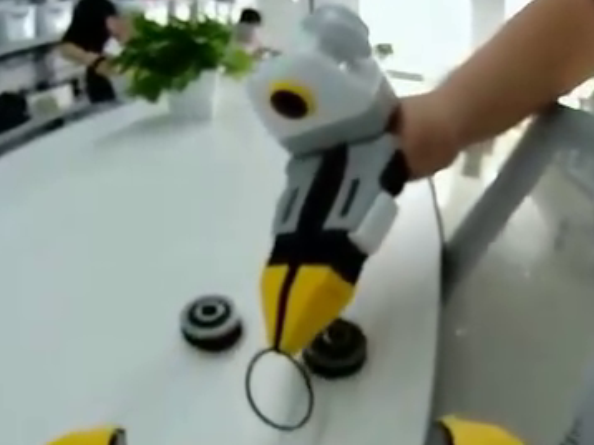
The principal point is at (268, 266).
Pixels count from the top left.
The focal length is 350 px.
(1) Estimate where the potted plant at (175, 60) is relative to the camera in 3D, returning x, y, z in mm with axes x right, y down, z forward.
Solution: (-235, -489, 717)
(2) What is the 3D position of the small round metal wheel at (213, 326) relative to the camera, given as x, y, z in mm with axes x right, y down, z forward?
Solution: (-41, 40, 232)
